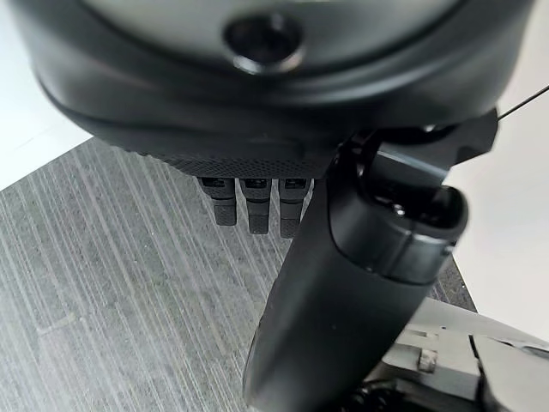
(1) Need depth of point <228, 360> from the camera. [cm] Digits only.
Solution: 54.7
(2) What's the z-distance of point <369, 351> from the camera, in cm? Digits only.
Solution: 6.8
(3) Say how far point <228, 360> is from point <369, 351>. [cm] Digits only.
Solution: 56.6
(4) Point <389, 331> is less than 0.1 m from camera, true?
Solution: Yes
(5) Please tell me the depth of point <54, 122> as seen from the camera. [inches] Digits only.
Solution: 22.7
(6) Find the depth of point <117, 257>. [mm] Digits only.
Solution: 581
